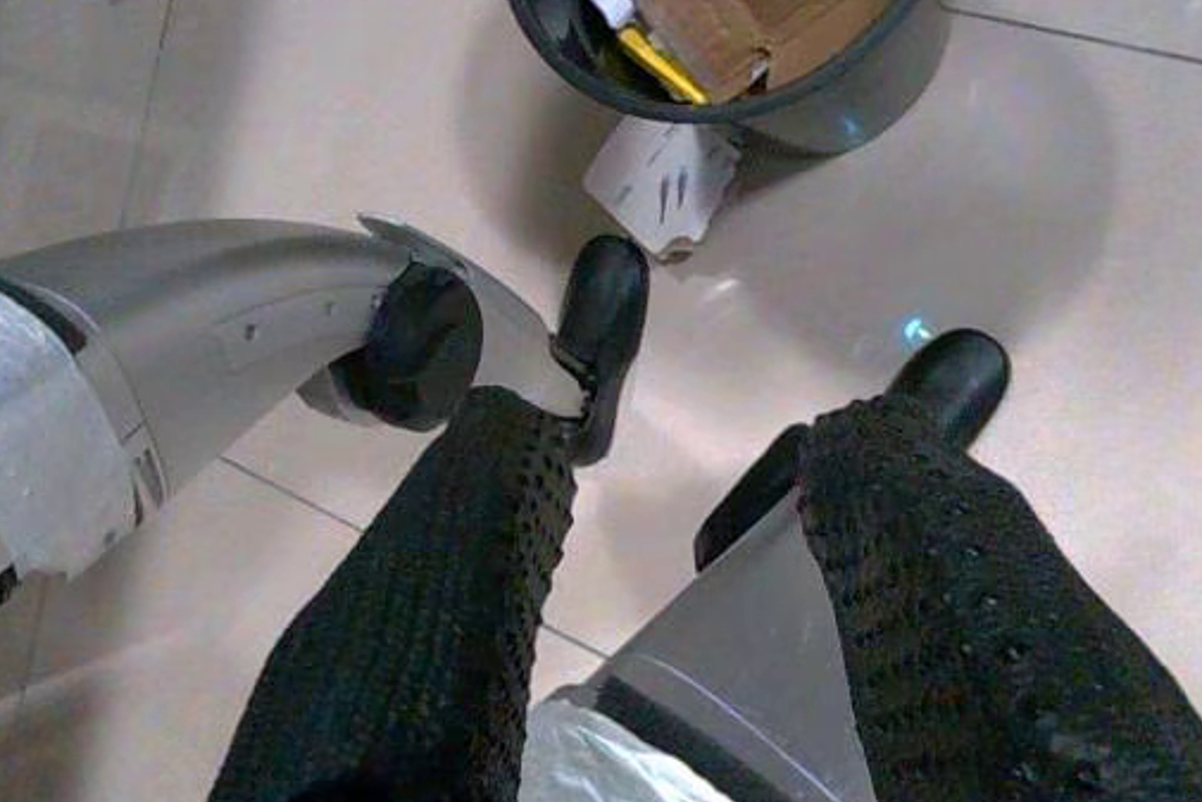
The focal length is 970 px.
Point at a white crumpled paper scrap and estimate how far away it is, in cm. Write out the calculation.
Pixel: (660, 179)
Edge pixels: (602, 143), (717, 211)
Size in pixels = √((717 - 602)² + (211 - 143)²) = 134 px
Physical size ≈ 9.7 cm
Depth = focal length · physical size / size in pixels = 970 · 9.7 / 134 = 70.2 cm
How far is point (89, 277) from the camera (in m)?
0.292
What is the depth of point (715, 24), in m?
0.551
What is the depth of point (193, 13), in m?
0.890
